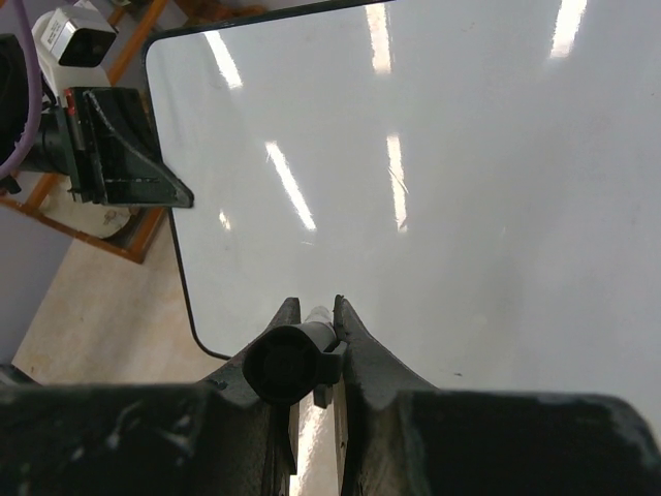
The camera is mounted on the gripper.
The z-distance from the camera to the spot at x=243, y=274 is 36.6 cm.
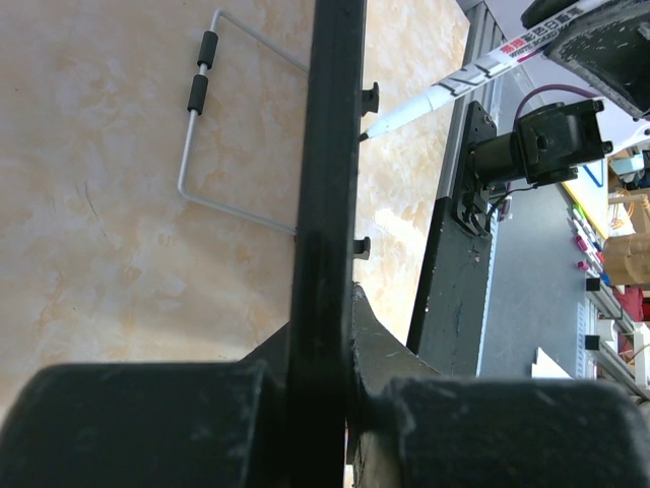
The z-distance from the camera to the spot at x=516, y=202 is 63.8 cm.
